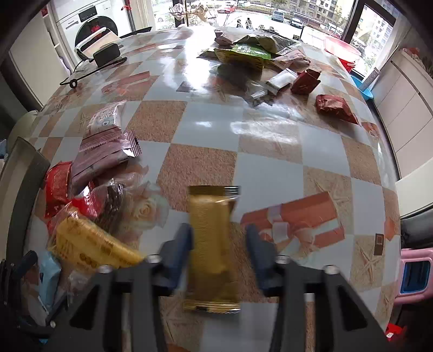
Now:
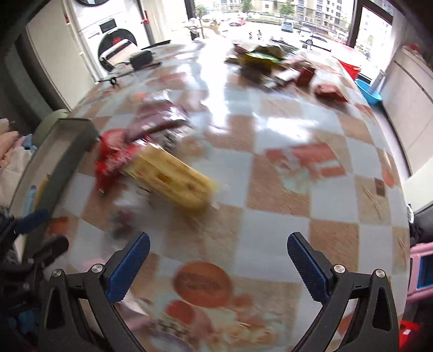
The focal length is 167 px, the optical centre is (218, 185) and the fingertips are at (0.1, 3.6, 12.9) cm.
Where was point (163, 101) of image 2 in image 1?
[109, 127]
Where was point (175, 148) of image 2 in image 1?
[118, 209]
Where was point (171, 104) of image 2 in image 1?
[118, 131]
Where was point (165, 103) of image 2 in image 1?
[111, 131]
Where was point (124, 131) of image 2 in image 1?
[70, 167]
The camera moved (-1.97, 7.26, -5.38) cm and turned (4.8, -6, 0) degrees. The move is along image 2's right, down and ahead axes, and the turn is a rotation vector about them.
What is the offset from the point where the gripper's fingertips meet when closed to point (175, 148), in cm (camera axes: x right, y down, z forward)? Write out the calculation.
Same point in image 1: (118, 209)
Lens distortion: large, but it mostly cancels out here
Corrected for the turn = (118, 209) rotated by (-4.8, 6, 0) degrees = (139, 222)
Disparity in y = 222 - 148 = 74 px
Pixels from centre = 222 - 185 = 37 px
Depth = (focal length × move down - pixels from centre × move ahead) / disparity = (167 × 7.26 - 37 × (-5.38)) / 74 = (1212.42 - (-199.06)) / 74 = 1411.48 / 74 = 19.1 cm
Right of the camera = (x - centre x) × depth / focal length = (175 - 218) × 19.1 / 167 = -4.9 cm
Down from the camera = (y - centre y) × depth / focal length = (148 - 185) × 19.1 / 167 = -4.2 cm
Offset = (right, down, depth) - fingertips = (-4.9, -4.2, 19.1) - (0.1, 3.6, 12.9) = (-5.0, -7.8, 6.2) cm
Between the fingers? no
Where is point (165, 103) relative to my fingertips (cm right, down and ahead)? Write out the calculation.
Same point in image 1: (111, 131)
Lens distortion: large, but it mostly cancels out here
Corrected for the turn = (111, 131) rotated by (-4.8, 6, 0) degrees = (136, 149)
Disparity in y = 149 - 103 = 46 px
Pixels from centre = 149 - 185 = -36 px
Depth = (focal length × move down - pixels from centre × move ahead) / disparity = (167 × 7.26 - (-36) × (-5.38)) / 46 = (1212.42 - 193.68) / 46 = 1018.74 / 46 = 22.1 cm
Right of the camera ≈ -8.0 cm
Down from the camera ≈ -12.1 cm
Offset = (right, down, depth) - fingertips = (-8.0, -12.1, 22.1) - (0.1, 3.6, 12.9) = (-8.1, -15.7, 9.2) cm
Between the fingers? no
